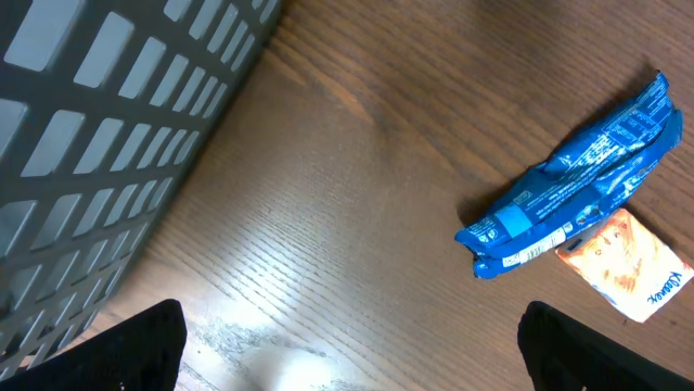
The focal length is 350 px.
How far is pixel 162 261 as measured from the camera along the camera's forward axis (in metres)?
0.292

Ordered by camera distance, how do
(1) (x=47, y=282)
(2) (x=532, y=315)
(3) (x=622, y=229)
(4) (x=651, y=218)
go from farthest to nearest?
(4) (x=651, y=218) > (3) (x=622, y=229) > (1) (x=47, y=282) > (2) (x=532, y=315)

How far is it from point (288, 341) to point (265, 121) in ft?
0.599

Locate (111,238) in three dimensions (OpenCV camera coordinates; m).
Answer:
(-0.140, 0.025, 0.204)

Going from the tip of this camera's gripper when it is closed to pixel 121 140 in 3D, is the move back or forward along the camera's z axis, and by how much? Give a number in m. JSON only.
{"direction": "forward", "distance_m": 0.059}

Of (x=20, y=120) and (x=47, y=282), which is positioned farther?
(x=47, y=282)

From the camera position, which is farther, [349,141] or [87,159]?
[349,141]

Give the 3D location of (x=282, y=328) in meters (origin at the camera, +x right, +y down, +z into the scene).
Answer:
(-0.056, 0.110, 0.293)

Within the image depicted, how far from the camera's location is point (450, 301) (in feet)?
0.944

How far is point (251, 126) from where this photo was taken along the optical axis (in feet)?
0.927

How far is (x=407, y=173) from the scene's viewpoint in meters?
0.282

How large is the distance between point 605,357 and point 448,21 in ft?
0.878

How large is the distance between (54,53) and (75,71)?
0.034 feet

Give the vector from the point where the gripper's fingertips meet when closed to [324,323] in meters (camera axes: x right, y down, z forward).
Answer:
(-0.020, 0.071, 0.197)

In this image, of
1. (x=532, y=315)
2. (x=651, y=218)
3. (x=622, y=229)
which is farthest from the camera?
(x=651, y=218)

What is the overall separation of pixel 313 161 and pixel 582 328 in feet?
0.753

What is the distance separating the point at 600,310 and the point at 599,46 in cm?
21.0

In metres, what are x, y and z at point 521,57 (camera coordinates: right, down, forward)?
(0.134, -0.109, 0.273)

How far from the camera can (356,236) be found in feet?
0.939

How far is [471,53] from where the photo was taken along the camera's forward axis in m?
0.274

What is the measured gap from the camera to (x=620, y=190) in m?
0.250

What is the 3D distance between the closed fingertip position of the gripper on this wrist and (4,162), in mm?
111

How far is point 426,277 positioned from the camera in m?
0.287

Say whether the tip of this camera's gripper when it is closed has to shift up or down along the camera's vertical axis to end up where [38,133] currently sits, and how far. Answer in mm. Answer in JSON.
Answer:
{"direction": "up", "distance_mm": 54}

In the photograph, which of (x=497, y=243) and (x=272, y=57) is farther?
(x=272, y=57)

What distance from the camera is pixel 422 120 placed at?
27.8 centimetres

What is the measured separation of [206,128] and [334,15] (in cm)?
13.2
